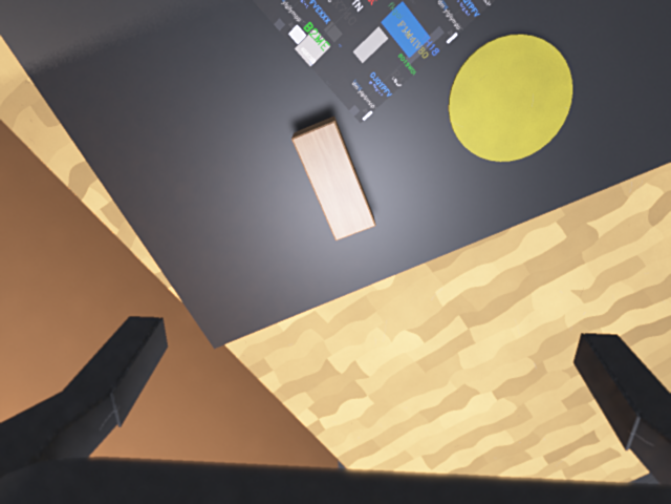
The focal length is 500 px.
Q: So how far away from us is the block @ (333,177) in this picture?
A: ~0.397 meters
Q: So how far away from us is the coaster @ (510,98) in this picture?
A: ~0.392 meters
Q: So how far away from us is pixel (529,390) in this picture?
A: ~0.517 meters
Q: So how far away from us is pixel (82,155) in this picture?
A: ~0.415 meters
Q: So how far away from us is pixel (209,77) in this picture?
A: ~0.389 meters
Q: So how far away from us is pixel (104,12) in this picture?
A: ~0.370 meters
